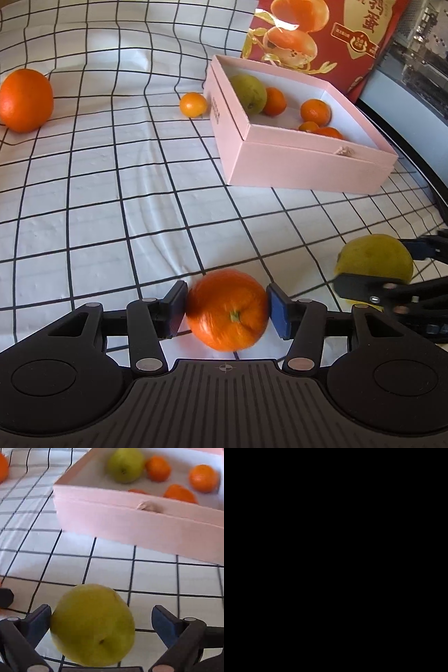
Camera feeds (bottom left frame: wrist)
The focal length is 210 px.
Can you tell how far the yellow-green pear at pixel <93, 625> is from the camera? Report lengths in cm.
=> The range from the camera to the yellow-green pear at pixel <93, 625> is 11.0 cm.
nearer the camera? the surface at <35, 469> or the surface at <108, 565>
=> Of the surface at <35, 469> and the surface at <108, 565>, the shallower in depth is the surface at <108, 565>.
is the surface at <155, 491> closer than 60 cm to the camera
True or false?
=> True
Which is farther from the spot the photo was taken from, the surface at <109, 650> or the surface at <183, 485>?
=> Of the surface at <109, 650> and the surface at <183, 485>, the more remote from the camera is the surface at <183, 485>.
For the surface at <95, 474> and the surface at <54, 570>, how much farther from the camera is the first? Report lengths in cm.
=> The surface at <95, 474> is more remote from the camera than the surface at <54, 570> by 6.7 cm.
